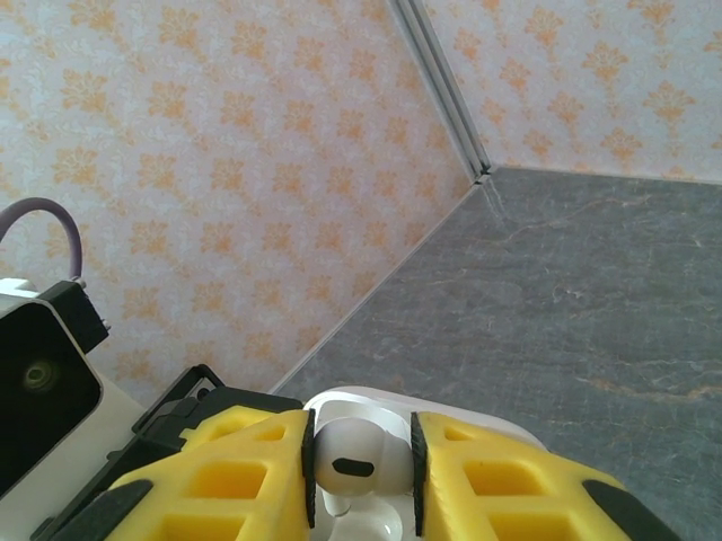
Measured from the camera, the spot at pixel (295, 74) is 66.8 centimetres away.
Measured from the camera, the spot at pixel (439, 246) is 74.0 centimetres away.
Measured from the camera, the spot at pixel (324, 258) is 77.1 centimetres away.
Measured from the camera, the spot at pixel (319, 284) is 77.9 centimetres away.
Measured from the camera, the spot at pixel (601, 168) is 68.0 centimetres away.
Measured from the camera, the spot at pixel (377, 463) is 9.3 centimetres away.
